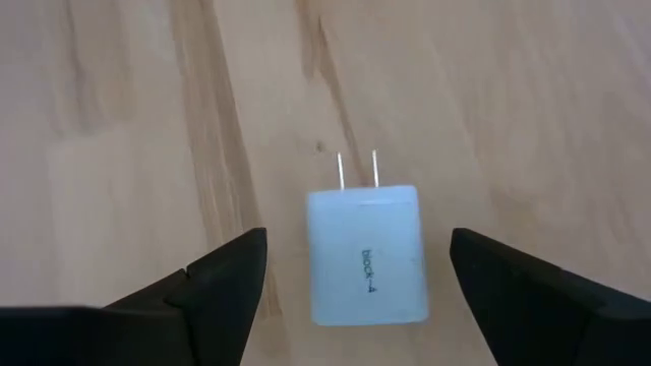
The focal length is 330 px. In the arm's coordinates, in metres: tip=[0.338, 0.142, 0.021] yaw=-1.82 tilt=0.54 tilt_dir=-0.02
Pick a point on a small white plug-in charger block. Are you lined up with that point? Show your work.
Small white plug-in charger block: pixel (363, 253)
Going straight down, the gripper lands at: (358, 239)
Gap right in the image ≈ 0.002 m
Gap up in the image ≈ -0.005 m
Image right, in the arm's axes = (cos(yaw), sin(yaw)) = (cos(-1.82), sin(-1.82)) = (-0.247, -0.969)
Image up, in the arm's axes = (-sin(yaw), cos(yaw)) = (0.969, -0.247)
Move = gap right · image right + gap up · image up = 0.002 · (-0.247, -0.969) + (-0.005) · (0.969, -0.247) = (-0.005, -0.001) m
Target = tip + move = (0.338, 0.142) + (-0.005, -0.001) = (0.333, 0.141) m
Length of the move = √((-0.005)² + (-0.001)²) = 0.005 m
Lined up (within 0.02 m)? 0.005 < 0.02, so yes
